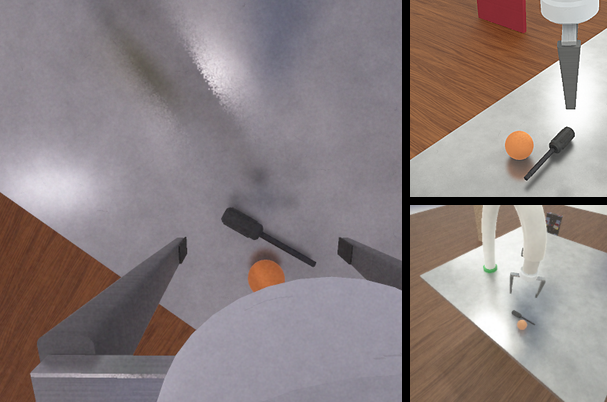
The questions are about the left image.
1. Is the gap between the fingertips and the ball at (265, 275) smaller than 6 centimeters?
no
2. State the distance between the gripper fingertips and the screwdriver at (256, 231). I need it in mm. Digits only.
112
